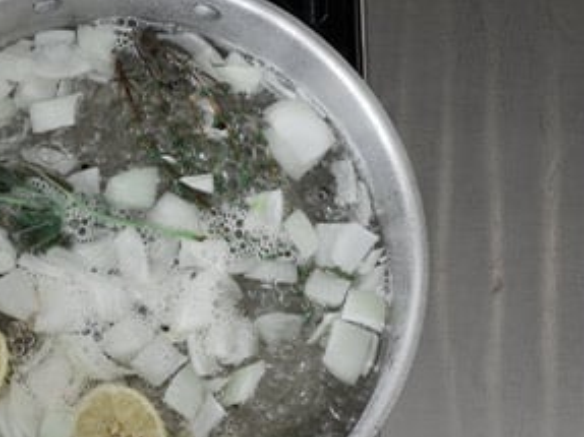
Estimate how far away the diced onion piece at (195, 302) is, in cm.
102.9
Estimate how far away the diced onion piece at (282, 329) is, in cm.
103.1
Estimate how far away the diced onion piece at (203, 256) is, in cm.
103.9
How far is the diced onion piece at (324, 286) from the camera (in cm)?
104.1
